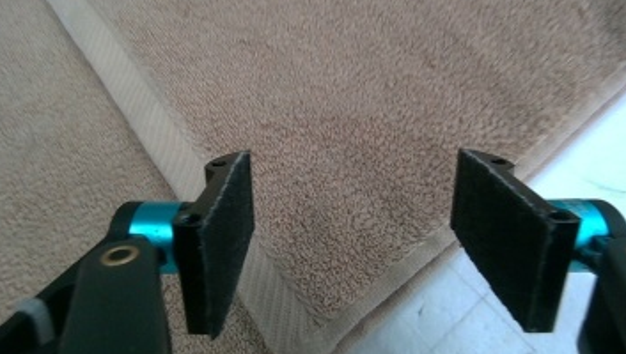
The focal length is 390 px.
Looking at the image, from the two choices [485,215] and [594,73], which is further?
[594,73]

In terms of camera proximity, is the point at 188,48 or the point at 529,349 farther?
the point at 188,48

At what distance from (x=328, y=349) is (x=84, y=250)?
9.3 cm

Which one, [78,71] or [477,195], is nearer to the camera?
[477,195]

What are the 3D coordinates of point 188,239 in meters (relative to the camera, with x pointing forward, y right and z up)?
(0.070, -0.022, -0.011)

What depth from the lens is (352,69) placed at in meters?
0.168

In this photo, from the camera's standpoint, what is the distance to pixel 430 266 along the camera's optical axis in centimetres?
13.2

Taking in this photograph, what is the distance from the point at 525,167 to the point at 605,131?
1.57 inches

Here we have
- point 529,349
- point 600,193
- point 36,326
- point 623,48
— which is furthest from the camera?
point 623,48

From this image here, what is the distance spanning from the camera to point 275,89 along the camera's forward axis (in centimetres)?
16.5

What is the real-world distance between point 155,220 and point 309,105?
0.095 metres

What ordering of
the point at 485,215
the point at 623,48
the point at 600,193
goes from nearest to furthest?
the point at 485,215 → the point at 600,193 → the point at 623,48

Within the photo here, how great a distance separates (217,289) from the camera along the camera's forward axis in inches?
2.97

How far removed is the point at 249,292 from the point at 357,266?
3.7cm

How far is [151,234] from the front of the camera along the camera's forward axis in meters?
0.078

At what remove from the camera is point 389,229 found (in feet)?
0.449

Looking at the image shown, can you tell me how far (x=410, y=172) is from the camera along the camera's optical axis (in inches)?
5.76

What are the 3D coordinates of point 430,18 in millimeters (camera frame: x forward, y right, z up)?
(179, 55, 75)

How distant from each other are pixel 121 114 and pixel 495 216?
5.92 inches

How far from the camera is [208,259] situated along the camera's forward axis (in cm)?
7.2

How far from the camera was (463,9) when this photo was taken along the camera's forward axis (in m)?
0.180

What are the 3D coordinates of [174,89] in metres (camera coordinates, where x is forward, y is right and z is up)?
(0.168, -0.061, 0.039)

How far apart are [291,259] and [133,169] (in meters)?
0.073
